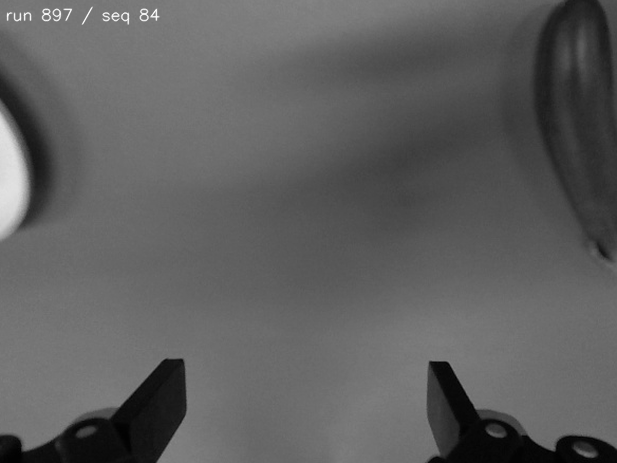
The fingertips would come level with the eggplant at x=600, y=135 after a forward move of 11.7 cm.
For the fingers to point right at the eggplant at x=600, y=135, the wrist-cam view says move up.
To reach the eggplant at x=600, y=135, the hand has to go right.
